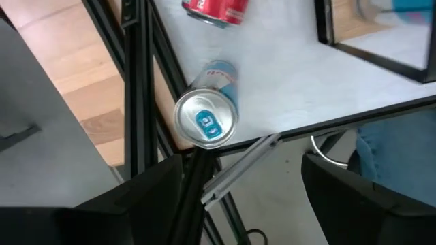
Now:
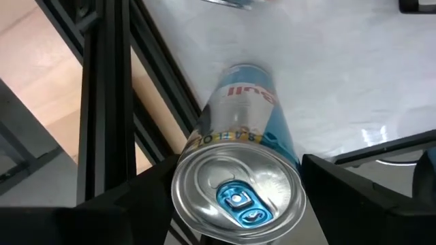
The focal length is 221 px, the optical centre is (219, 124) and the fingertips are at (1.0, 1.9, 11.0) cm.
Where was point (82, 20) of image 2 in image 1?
[126, 22]
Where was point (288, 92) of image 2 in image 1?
[247, 84]
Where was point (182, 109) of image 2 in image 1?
[176, 86]
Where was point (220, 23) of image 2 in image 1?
[208, 35]
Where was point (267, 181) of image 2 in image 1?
[224, 115]
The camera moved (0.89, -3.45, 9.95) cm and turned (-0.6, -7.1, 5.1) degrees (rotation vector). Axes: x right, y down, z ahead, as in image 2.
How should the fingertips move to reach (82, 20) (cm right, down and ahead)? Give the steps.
Match in image 1: (126, 22)
Lens distortion: small
With the camera's turn undone = (126, 22) rotated by (0.6, 7.1, -5.1) degrees = (148, 31)
Shift in x = 148 - 82 = 66 px
Pixels from centre = 148 - 219 = -71 px
Depth = (focal length * move right - pixels from centre * move ahead) / shift = (221 * 0.89 - (-71) * 9.95) / 66 = (196.69 - (-706.45)) / 66 = 903.14 / 66 = 13.7 cm
Right of the camera: about -8.7 cm
Down from the camera: about -6.5 cm
Offset = (right, down, depth) - fingertips = (-8.7, -6.5, 13.7) - (1.0, 1.9, 11.0) = (-9.7, -8.4, 2.7) cm
Would the fingertips close on that exact spot? no
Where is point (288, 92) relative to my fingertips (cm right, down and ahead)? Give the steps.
Match in image 1: (247, 84)
Lens distortion: small, but the point shifts too little to triangulate reliably
Estimated depth: about 20.8 cm
Right of the camera = (x - centre x) * depth / focal length = (288 - 219) * 20.8 / 221 = 6.5 cm
Down from the camera = (y - centre y) * depth / focal length = (92 - 124) * 20.8 / 221 = -3.0 cm
Offset = (right, down, depth) - fingertips = (6.5, -3.0, 20.8) - (1.0, 1.9, 11.0) = (5.5, -4.9, 9.8) cm
Would the fingertips close on that exact spot? no
